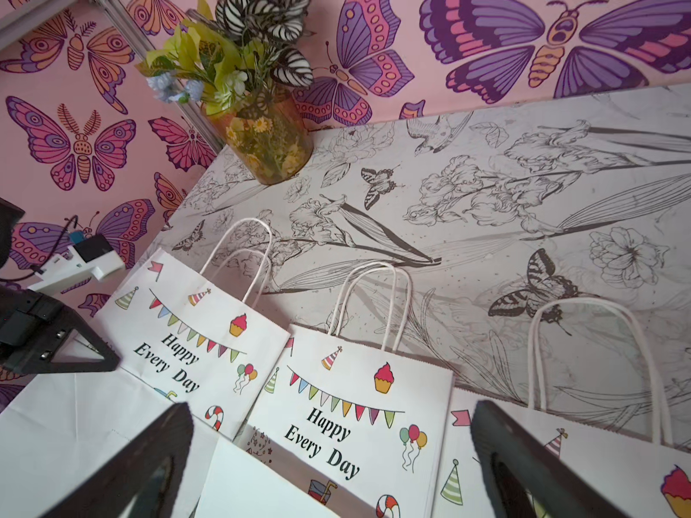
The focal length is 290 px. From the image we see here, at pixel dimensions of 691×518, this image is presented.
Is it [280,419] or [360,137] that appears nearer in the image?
[280,419]

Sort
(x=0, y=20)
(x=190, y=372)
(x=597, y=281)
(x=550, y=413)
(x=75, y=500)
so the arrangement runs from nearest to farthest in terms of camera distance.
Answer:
(x=75, y=500) → (x=550, y=413) → (x=597, y=281) → (x=190, y=372) → (x=0, y=20)

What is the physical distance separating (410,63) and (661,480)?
21.28 inches

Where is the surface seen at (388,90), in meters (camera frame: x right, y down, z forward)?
(0.078, -0.294, 0.545)

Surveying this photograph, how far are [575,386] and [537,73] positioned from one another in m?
0.410

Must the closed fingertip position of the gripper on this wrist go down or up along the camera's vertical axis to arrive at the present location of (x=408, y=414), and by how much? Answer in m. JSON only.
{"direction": "down", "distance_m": 0.088}

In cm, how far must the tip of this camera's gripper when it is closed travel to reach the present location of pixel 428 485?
21.2

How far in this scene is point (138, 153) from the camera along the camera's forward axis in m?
0.685

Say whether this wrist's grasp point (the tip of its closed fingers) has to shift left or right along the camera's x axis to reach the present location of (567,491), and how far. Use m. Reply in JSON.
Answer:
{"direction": "right", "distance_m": 0.051}

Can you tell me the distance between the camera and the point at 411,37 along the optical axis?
46.4 centimetres

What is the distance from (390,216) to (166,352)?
33.6cm

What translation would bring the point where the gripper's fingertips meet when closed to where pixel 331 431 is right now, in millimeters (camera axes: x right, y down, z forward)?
(-10, 114, 202)

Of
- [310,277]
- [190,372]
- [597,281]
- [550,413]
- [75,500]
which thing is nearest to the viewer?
[75,500]

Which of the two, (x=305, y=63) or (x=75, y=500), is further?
(x=305, y=63)

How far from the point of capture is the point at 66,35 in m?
0.549

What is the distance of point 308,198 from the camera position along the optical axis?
0.526 metres

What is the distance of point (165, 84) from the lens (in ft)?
1.481

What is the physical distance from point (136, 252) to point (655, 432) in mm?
904

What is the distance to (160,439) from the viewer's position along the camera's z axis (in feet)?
0.254

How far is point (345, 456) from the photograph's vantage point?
283 mm

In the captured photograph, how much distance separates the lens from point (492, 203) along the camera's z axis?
1.239ft

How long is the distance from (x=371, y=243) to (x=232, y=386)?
0.247 meters

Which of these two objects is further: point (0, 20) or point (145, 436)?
point (0, 20)

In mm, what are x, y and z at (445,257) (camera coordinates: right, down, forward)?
(120, -2, 363)

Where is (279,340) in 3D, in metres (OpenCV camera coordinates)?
(-0.085, 0.096, 0.368)

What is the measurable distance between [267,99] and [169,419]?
1.645 ft

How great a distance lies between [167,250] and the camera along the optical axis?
61.4cm
